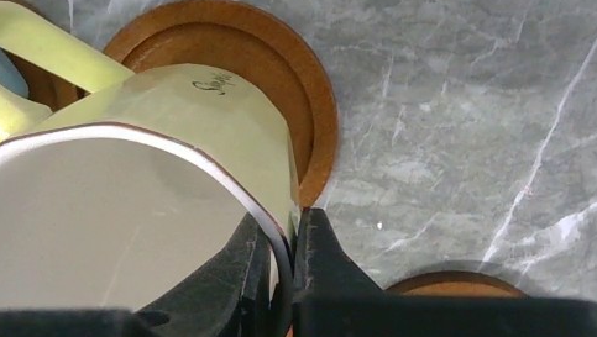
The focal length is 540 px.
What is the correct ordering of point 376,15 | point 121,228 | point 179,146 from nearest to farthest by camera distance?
point 179,146 → point 121,228 → point 376,15

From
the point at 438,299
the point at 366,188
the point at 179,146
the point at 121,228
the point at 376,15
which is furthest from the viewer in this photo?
the point at 366,188

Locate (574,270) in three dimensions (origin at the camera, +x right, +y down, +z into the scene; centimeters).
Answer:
(12.8, 4.7, 24.6)

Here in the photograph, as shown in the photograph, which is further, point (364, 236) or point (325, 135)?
point (364, 236)

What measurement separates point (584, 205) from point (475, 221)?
0.049 m

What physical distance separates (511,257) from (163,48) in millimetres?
180

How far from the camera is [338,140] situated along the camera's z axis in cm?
23.7

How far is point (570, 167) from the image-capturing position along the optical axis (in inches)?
9.16

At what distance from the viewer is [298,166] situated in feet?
0.756

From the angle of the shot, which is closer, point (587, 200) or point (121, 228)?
point (121, 228)

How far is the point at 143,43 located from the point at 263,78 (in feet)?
0.169

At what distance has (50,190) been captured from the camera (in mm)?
148

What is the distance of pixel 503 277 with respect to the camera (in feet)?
0.817

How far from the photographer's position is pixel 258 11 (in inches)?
8.42

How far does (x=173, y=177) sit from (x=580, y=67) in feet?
0.564

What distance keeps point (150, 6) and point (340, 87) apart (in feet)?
0.288

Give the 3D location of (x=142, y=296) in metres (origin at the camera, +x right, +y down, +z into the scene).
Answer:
(-0.049, 0.040, 0.171)

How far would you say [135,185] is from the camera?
18.3 centimetres

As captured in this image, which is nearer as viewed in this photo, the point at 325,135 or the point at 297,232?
the point at 297,232

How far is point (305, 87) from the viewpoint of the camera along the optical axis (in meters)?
0.220

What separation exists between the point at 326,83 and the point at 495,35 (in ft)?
0.240

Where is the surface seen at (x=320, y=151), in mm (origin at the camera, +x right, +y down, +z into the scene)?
(10, -7, 227)

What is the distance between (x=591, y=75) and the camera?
22.1cm
